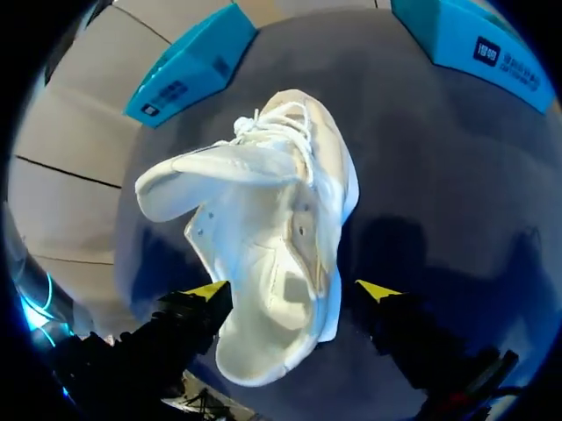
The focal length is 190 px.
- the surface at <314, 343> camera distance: 10.3 centimetres.
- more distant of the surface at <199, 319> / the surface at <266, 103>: The surface at <266, 103>.
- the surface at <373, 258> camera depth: 17.3 centimetres.
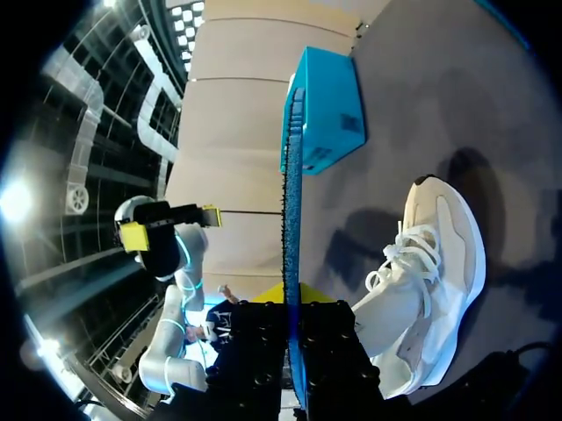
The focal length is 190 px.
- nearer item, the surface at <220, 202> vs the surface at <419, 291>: The surface at <419, 291>.
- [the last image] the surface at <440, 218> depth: 13.9 centimetres.
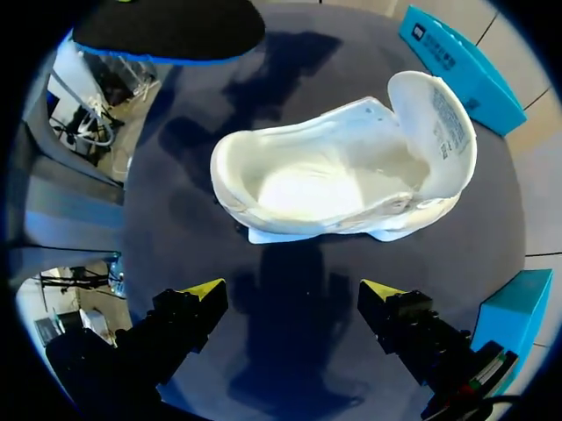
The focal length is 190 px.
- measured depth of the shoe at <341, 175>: 19.5 centimetres.
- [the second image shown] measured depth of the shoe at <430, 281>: 12.5 centimetres.
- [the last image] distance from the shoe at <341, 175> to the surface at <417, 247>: 13.9 centimetres.
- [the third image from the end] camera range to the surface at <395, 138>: 17.8 centimetres.
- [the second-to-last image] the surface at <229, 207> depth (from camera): 158.8 centimetres.
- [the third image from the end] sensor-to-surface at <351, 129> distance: 19.9 centimetres.
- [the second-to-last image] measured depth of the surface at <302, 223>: 88.1 centimetres.
